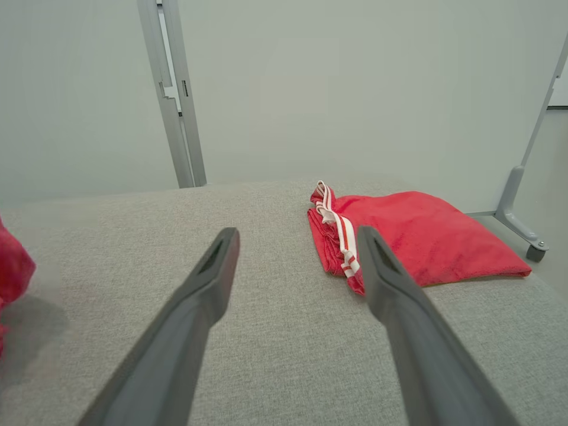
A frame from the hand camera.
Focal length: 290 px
Question: What's the range from the camera to point [373, 386]?
Answer: 20.1 centimeters

Question: So how far away from us is point [210, 258] in this picture?
Answer: 9.4 centimeters

Question: Of point [191, 180] and point [62, 330], which sits deeper in the scene?
Answer: point [191, 180]

